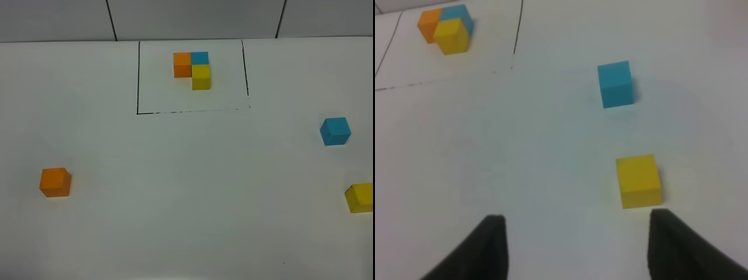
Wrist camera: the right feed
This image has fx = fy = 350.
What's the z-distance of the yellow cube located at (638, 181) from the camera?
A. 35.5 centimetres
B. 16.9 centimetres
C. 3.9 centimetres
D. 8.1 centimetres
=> A
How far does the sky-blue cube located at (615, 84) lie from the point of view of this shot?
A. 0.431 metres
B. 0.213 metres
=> A
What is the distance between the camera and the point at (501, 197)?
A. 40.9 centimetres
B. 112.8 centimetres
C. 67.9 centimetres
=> A
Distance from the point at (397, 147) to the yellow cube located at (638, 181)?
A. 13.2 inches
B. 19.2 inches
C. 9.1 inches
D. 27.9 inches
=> A
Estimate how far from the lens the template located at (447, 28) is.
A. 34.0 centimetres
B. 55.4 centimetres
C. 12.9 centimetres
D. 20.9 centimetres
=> B
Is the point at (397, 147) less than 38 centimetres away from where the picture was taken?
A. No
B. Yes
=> A
